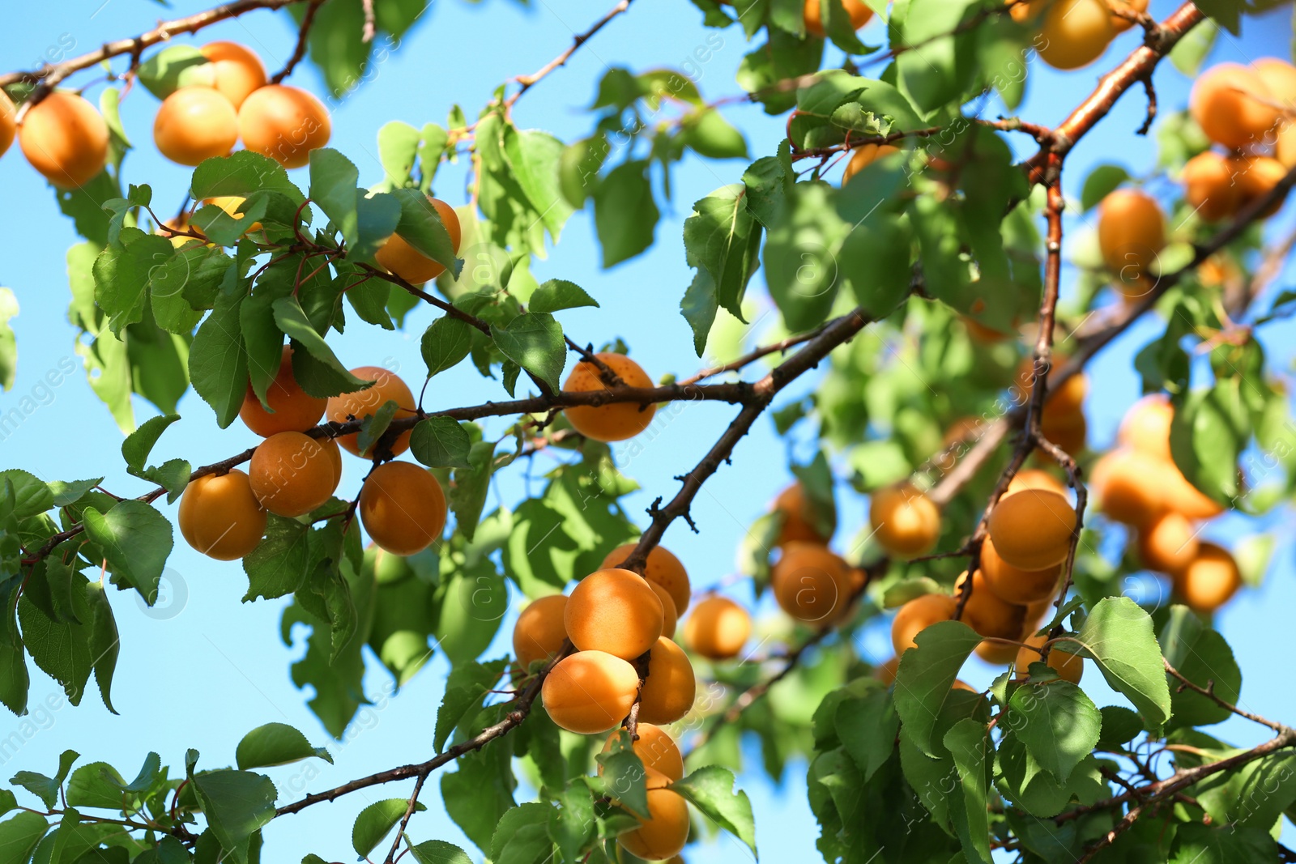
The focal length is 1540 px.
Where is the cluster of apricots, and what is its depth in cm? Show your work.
Location: (314, 472)
Opposite edges: (185, 492), (428, 472)
Apparent span = √((428 − 185)² + (492 − 472)²) = 244 px
Actual span ≈ 10.9 cm
Depth = focal length × actual span / apparent span = 1540 × 10.9 / 244 = 68.8 cm
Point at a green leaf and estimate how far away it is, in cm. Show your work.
Location: (276, 747)
Opposite edges: (235, 751), (324, 747)
Apparent span = √((324 − 235)² + (751 − 747)²) = 89 px
Actual span ≈ 4.1 cm
Depth = focal length × actual span / apparent span = 1540 × 4.1 / 89 = 70.9 cm
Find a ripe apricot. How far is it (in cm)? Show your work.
Location: (589, 692)
Opposite edges: (542, 704), (638, 679)
Apparent span = √((638 − 542)² + (704 − 679)²) = 99 px
Actual span ≈ 4.3 cm
Depth = focal length × actual span / apparent span = 1540 × 4.3 / 99 = 66.9 cm
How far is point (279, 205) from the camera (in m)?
0.646
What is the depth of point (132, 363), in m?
0.960
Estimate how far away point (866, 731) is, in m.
0.748
